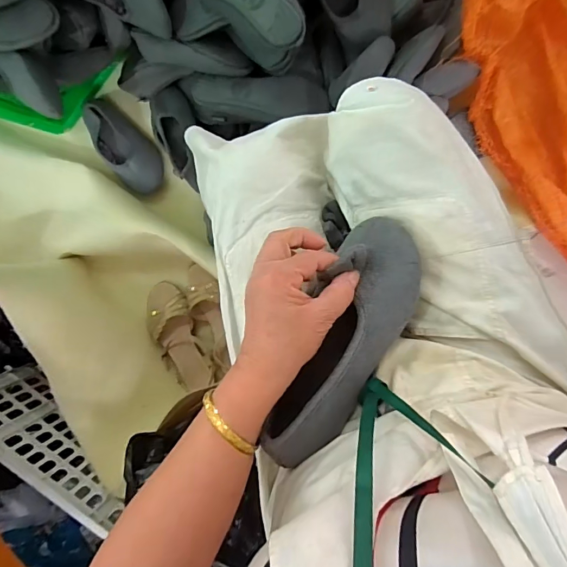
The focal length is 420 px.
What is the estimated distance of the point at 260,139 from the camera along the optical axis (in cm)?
43.4

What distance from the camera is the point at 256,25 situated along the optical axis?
0.588 m

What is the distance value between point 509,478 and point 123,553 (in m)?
0.257

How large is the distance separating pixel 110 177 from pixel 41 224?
226 mm

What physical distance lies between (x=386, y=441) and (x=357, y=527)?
0.277 feet

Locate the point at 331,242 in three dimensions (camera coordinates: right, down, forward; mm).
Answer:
(53, -46, 452)

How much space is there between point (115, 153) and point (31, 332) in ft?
1.265

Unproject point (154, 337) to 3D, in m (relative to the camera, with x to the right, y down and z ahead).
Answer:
(-0.258, 0.105, 0.893)

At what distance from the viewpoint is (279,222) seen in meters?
0.431

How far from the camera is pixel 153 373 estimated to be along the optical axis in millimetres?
906

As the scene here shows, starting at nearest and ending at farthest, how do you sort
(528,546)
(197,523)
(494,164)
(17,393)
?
(528,546) → (197,523) → (494,164) → (17,393)

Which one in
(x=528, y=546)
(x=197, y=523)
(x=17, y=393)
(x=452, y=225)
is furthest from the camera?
(x=17, y=393)

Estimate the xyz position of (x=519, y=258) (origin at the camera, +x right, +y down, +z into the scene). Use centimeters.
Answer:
(23.5, -2.5, 39.7)

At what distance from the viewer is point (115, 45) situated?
75.9cm

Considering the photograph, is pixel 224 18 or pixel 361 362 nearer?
pixel 361 362

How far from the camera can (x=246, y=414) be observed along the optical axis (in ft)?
1.097

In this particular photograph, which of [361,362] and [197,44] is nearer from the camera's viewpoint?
[361,362]

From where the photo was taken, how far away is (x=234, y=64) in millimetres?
660

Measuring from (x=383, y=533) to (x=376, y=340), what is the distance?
0.157 meters

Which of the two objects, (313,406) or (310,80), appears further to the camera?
(310,80)

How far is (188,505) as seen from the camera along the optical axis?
324mm

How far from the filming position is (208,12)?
2.075 feet

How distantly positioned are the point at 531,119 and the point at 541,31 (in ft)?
0.470
